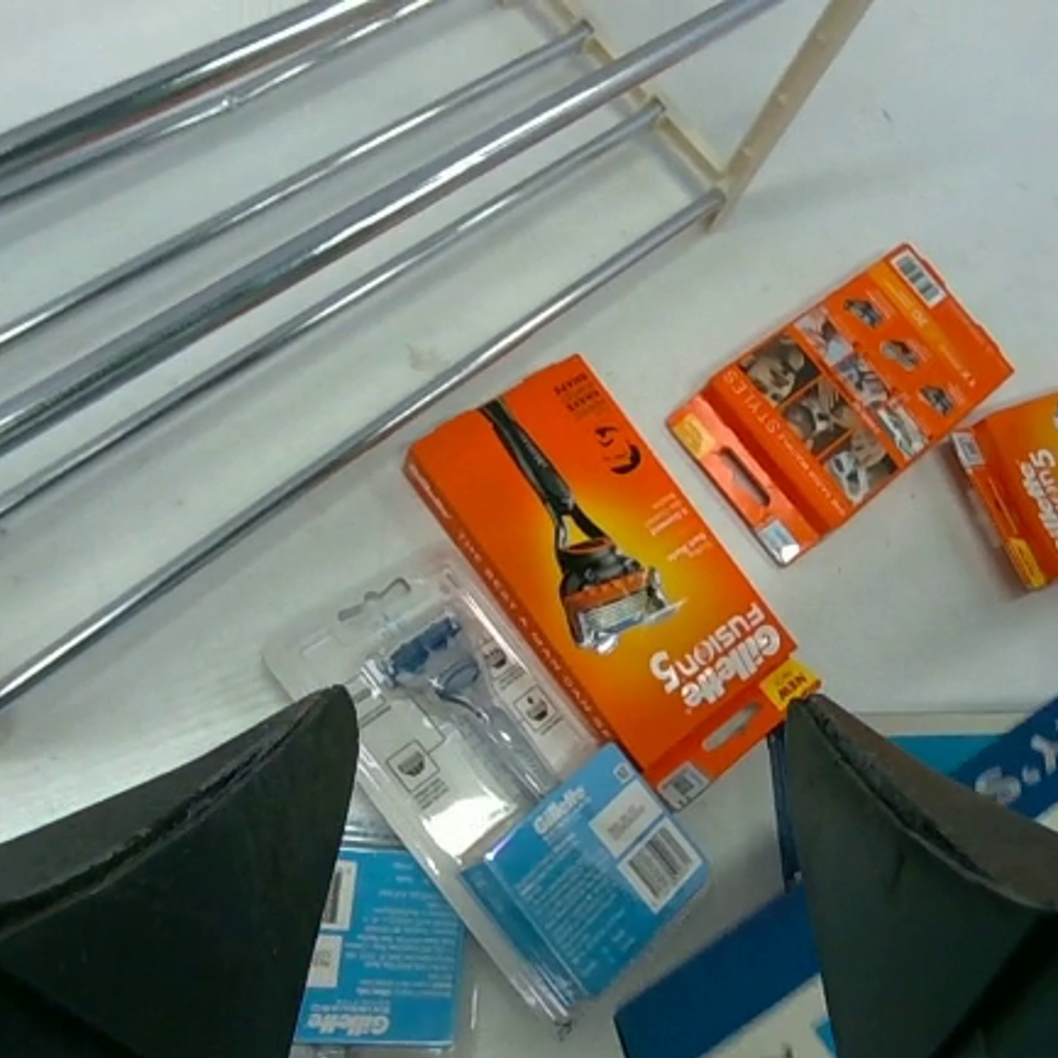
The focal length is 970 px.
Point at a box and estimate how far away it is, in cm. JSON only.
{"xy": [656, 636], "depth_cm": 42.9}
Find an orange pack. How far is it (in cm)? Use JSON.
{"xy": [802, 428], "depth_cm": 48.6}
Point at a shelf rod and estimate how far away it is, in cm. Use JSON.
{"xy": [570, 42], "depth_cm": 52.4}
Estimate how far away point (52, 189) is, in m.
0.421
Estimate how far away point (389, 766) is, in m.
0.376
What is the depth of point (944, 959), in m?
0.083
